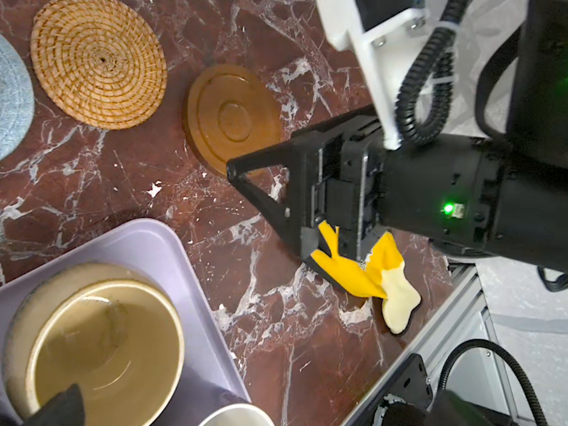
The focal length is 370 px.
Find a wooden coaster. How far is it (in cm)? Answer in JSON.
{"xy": [97, 55], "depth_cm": 30.4}
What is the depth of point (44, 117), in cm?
28.2
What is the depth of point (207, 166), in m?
0.354
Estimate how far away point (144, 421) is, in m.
0.217
